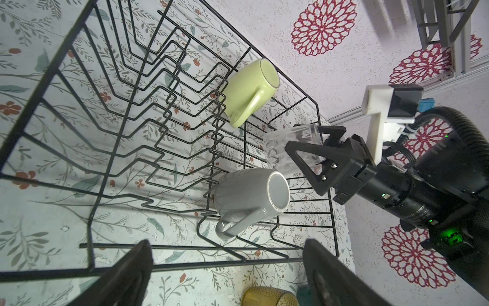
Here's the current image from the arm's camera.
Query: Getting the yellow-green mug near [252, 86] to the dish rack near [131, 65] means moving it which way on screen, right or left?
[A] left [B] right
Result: A
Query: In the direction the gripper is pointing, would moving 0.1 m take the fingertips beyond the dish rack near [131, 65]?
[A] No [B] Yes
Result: A
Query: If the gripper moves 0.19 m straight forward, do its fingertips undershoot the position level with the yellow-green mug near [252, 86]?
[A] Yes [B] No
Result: A
